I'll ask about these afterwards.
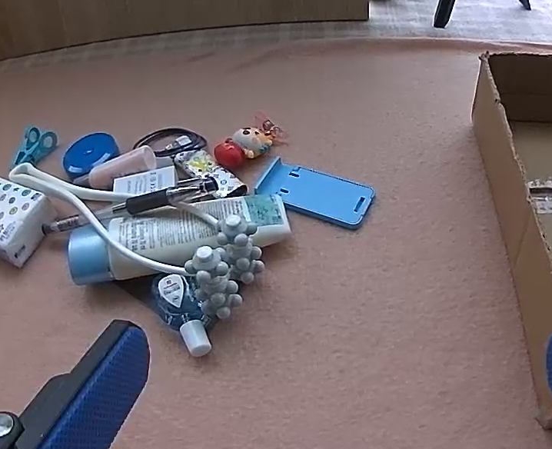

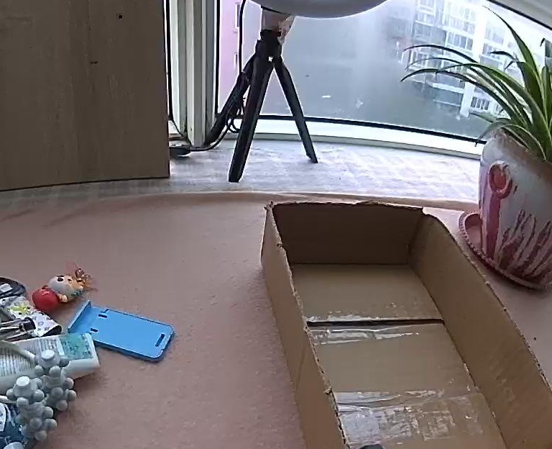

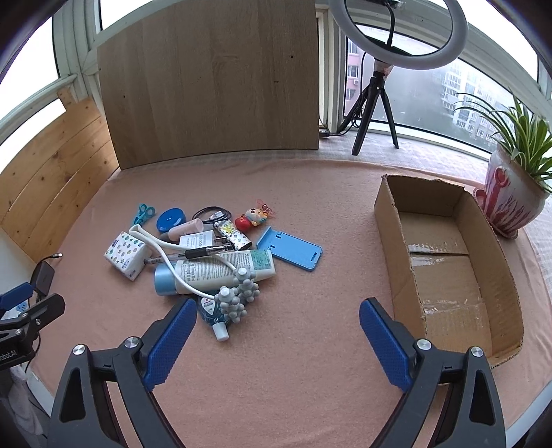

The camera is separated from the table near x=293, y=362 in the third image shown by nineteen centimetres.
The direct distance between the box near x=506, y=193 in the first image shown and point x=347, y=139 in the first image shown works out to fourteen centimetres.
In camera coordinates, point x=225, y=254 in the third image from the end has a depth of twenty-six centimetres.
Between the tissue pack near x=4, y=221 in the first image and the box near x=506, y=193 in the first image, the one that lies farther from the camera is the tissue pack.
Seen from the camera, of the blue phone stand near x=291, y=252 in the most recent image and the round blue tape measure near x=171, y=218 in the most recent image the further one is the round blue tape measure.
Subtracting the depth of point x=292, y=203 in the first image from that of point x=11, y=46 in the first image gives twenty-two centimetres.
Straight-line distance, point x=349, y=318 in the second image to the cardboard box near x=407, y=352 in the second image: six centimetres.
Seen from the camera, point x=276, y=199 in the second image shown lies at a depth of fifty-two centimetres.
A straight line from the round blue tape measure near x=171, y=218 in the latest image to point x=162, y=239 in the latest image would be four centimetres long.
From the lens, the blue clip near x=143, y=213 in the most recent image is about thirty-two centimetres away.
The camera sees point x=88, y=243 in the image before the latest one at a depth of forty-one centimetres.
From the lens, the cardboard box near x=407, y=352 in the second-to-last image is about thirty-five centimetres away.
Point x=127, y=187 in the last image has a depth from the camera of forty-one centimetres.
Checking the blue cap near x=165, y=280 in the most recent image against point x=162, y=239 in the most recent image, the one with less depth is the blue cap near x=165, y=280 in the most recent image.
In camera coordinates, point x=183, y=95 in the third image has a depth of thirty-six centimetres.
